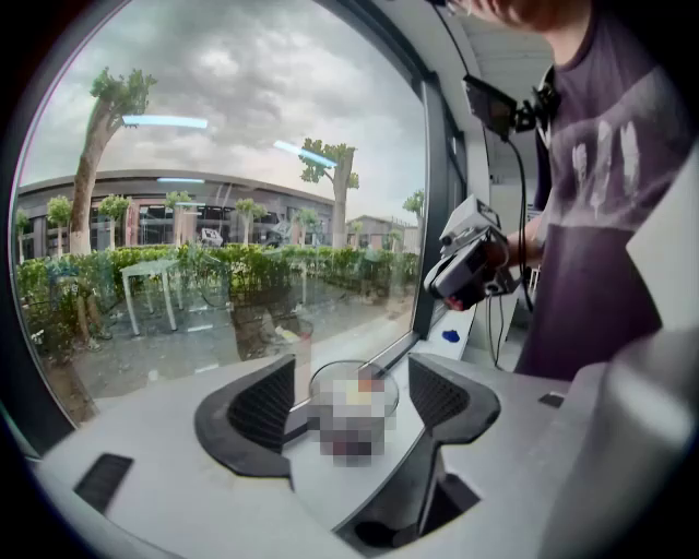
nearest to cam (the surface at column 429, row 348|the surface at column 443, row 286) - The surface at column 443, row 286
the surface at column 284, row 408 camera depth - 6.8 centimetres
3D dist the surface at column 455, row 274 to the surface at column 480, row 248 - 5.4 centimetres
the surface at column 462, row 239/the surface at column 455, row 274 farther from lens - The surface at column 462, row 239
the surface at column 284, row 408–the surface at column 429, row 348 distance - 99.0 centimetres
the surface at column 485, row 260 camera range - 18.2 centimetres
